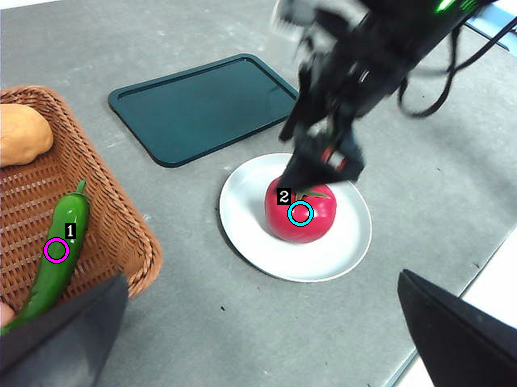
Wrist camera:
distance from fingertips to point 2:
26.6cm
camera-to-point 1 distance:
33.8cm
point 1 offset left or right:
19.2cm to the left
